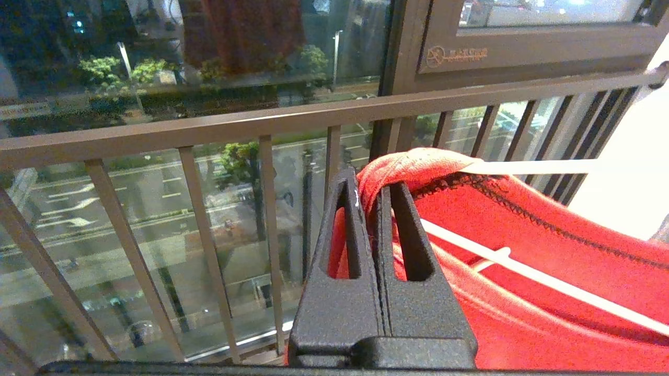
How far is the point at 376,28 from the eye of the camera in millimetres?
599

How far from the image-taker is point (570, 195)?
46.46 inches

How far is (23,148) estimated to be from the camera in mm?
450

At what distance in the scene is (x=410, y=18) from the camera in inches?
22.47
